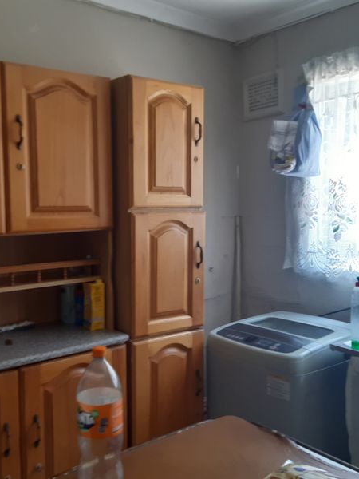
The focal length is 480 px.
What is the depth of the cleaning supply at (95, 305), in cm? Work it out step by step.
Endpoints: (94, 280), (94, 331)
Actual size ≈ 21.0 cm
Apparent size = 331 − 280 = 51 px
Distance = focal length × actual size ÷ apparent size = 480 × 21.0 ÷ 51 = 197.6 cm
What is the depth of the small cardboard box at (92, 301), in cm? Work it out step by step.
Endpoints: (94, 280), (94, 331)
Actual size ≈ 21.0 cm
Apparent size = 331 − 280 = 51 px
Distance = focal length × actual size ÷ apparent size = 480 × 21.0 ÷ 51 = 197.6 cm
